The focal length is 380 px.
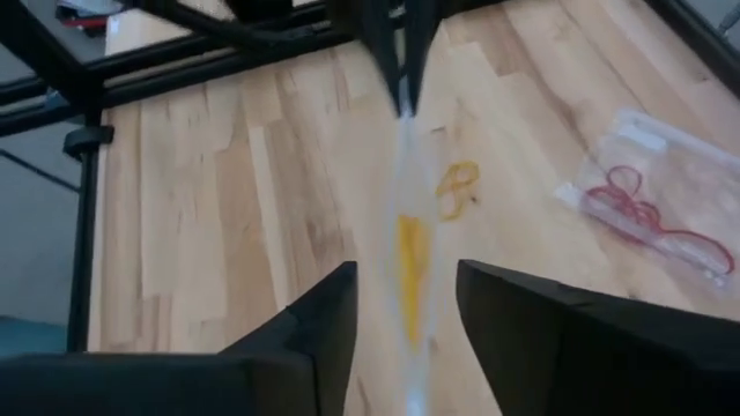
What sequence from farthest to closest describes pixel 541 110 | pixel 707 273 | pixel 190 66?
pixel 190 66 > pixel 541 110 > pixel 707 273

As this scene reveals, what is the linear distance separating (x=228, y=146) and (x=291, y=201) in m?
0.11

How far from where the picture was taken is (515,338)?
0.218 ft

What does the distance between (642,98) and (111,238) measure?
0.61m

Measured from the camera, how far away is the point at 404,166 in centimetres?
40.8

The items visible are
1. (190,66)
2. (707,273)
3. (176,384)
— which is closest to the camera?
(176,384)

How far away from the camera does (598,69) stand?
0.44 m

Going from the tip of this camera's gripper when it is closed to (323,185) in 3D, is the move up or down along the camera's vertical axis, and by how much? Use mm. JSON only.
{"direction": "up", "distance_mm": 45}

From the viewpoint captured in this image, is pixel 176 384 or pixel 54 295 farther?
pixel 54 295

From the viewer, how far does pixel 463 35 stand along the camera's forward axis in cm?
48.7

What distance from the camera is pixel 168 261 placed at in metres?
0.38

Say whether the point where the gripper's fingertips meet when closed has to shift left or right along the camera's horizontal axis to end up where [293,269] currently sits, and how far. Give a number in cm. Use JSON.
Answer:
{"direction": "left", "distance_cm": 8.8}

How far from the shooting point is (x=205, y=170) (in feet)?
1.41

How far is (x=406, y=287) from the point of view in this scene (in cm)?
35.2

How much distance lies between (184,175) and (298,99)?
16.1 cm

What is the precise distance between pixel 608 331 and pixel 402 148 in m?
0.37

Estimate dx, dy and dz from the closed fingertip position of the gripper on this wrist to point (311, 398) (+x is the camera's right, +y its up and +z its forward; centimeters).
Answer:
(-2.1, -1.3, -4.6)

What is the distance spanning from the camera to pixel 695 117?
15.94 inches

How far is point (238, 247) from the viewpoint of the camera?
38.3cm

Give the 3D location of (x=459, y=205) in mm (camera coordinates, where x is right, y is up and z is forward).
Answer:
(90, 5, 383)

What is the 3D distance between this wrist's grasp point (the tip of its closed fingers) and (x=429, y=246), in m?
0.26

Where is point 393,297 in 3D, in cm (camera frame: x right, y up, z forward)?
(2.1, -8.2, 34.9)

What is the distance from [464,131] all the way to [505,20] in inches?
7.55

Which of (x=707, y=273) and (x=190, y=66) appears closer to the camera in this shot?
(x=707, y=273)

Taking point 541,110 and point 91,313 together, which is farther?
point 541,110

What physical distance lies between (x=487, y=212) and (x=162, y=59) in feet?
1.50

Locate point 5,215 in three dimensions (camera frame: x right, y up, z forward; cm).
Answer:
(-41.7, -0.6, 42.3)
